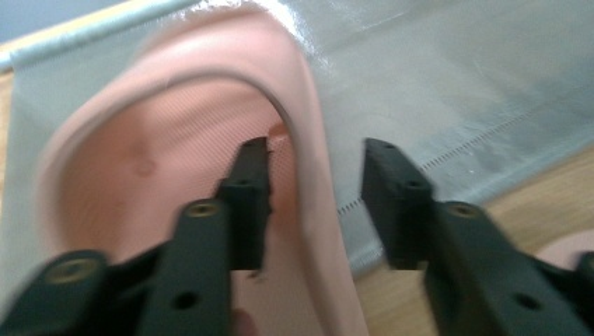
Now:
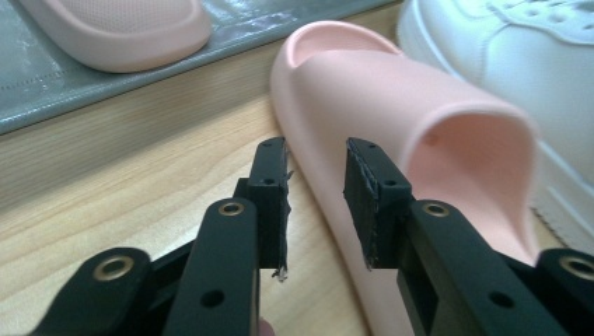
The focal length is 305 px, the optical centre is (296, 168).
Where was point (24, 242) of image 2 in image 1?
out of view
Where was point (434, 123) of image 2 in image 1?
moved
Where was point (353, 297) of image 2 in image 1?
out of view
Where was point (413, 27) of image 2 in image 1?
out of view
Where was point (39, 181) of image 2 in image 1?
out of view
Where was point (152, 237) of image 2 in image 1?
out of view
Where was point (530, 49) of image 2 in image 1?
out of view
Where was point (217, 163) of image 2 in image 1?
out of view
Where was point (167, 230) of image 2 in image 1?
out of view
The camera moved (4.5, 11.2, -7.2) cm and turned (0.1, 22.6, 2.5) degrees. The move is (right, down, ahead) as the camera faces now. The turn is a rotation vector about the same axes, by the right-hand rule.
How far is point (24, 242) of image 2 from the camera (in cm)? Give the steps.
In image 1: out of view, so can't triangulate
Depth by eye: about 13.1 cm
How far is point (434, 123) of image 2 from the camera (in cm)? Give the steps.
In image 1: it moved, so can't triangulate
Depth by eye: about 10.7 cm
